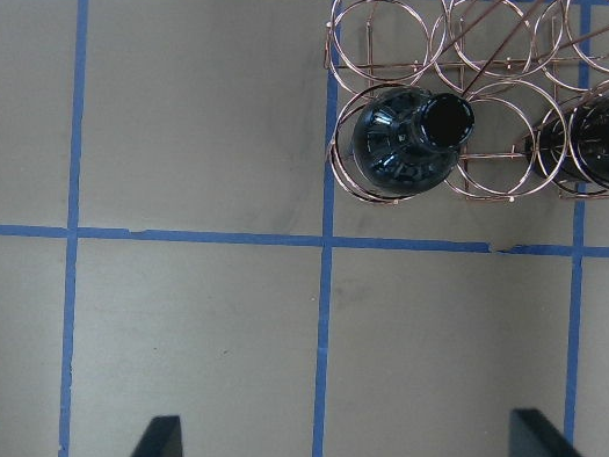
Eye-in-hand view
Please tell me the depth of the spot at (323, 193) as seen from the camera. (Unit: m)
0.512
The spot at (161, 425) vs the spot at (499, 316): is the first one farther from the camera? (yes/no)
no
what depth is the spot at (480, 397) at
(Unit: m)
0.512
